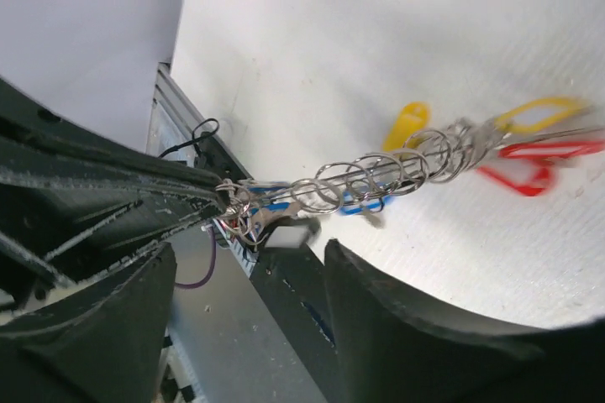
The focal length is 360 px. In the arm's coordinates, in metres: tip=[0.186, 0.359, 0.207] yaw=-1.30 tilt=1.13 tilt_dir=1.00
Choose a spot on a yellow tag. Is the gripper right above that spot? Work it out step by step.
Yellow tag: pixel (540, 113)
Spot straight below the gripper: (466, 206)
Gap right in the picture ≈ 0.040 m
Gap up in the picture ≈ 0.061 m
Picture right, in the arm's axes = (cos(yaw), sin(yaw)) = (cos(-1.30), sin(-1.30)) = (0.267, -0.964)
Picture up, in the arm's axes = (-sin(yaw), cos(yaw)) = (0.964, 0.267)
Move = gap right * picture right + gap up * picture up = 0.040 * (0.267, -0.964) + 0.061 * (0.964, 0.267) = (0.069, -0.022) m
New position = tip + move = (0.186, 0.359) + (0.069, -0.022) = (0.255, 0.337) m
Length of the move = sqrt(0.069^2 + (-0.022)^2) = 0.072 m
Lined up (within 0.02 m)? 0.072 >= 0.02, so no
